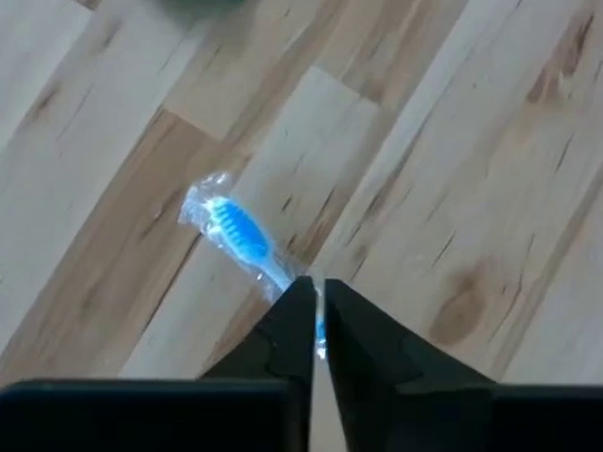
how far left-right is the blue-and-white toothbrush at (245, 237) relative to the hand
Give it in metres.
Measured sideways from the fingers, the position of the blue-and-white toothbrush at (245, 237) is 0.022 metres left.
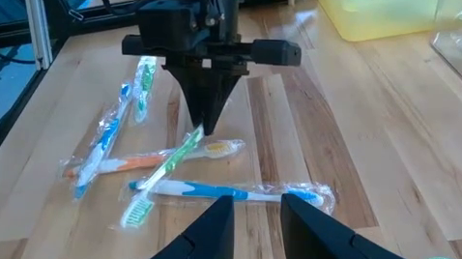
how far left-right is the blue-and-white toothbrush at (169, 187) relative to the hand
Give it in metres.
Measured sideways from the fingers, the position of the blue-and-white toothbrush at (169, 187) is 0.071 metres left.
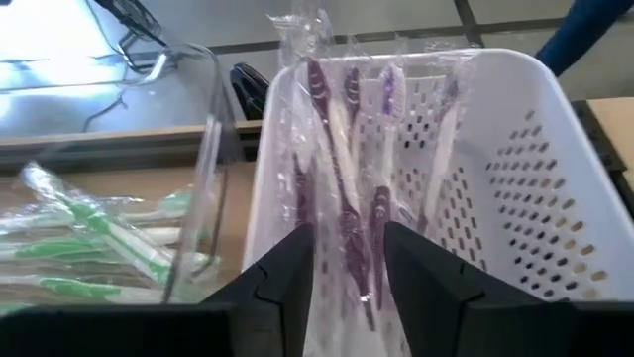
how far left-right is the white perforated basket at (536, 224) relative to the hand
Give it in metres.
Measured sideways from the fingers, the position of the white perforated basket is 0.104 metres right.
